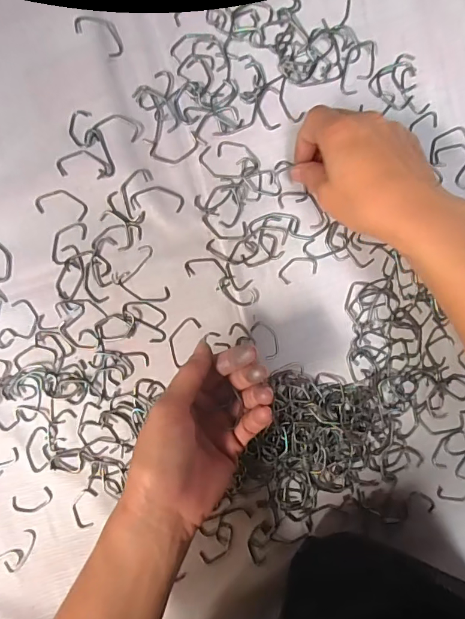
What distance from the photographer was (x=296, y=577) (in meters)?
0.314

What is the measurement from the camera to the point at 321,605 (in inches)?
12.01

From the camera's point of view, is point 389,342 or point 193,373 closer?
point 193,373

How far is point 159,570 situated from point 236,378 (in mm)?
125

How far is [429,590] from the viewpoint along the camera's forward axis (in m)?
0.299

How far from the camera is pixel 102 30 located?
0.335 meters

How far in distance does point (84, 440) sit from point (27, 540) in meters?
0.099

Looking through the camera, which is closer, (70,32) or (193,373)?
(193,373)

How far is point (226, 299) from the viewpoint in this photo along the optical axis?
0.355 metres

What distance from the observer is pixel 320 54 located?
13.61 inches

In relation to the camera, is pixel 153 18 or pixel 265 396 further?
pixel 153 18

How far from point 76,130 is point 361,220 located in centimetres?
23.0

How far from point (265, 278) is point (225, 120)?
130mm

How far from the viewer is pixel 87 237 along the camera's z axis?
0.347 metres

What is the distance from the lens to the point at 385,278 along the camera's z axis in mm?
360

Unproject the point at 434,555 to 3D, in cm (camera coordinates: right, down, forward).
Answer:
(17.3, 21.0, 36.9)

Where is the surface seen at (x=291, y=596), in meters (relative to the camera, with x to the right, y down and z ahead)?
(0.042, 0.205, 0.309)

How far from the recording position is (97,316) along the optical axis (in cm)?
35.1

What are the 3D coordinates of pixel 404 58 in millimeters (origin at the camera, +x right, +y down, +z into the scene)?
(139, -202, 348)

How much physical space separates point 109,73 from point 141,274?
0.158m
